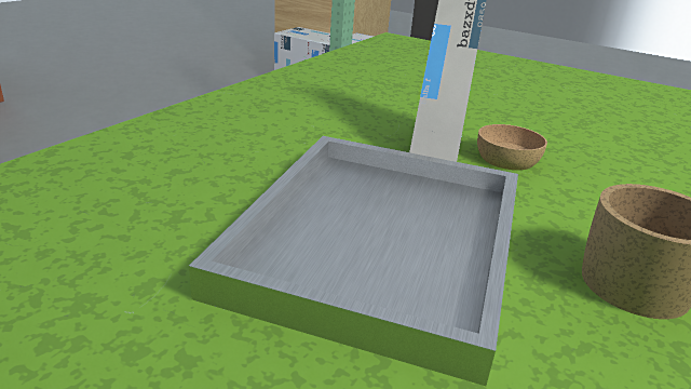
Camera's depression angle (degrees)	28°
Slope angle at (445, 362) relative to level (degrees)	90°
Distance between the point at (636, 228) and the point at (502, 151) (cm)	19cm
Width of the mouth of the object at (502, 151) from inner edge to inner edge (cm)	6cm
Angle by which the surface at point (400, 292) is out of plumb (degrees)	90°
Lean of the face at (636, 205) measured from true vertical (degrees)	1°
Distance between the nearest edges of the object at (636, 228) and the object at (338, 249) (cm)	5cm
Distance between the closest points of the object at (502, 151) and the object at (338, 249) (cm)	5cm
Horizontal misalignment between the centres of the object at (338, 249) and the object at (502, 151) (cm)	20cm
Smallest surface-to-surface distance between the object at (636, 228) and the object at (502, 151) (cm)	13cm
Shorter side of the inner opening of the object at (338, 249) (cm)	15cm
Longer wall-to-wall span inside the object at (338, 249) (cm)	19cm
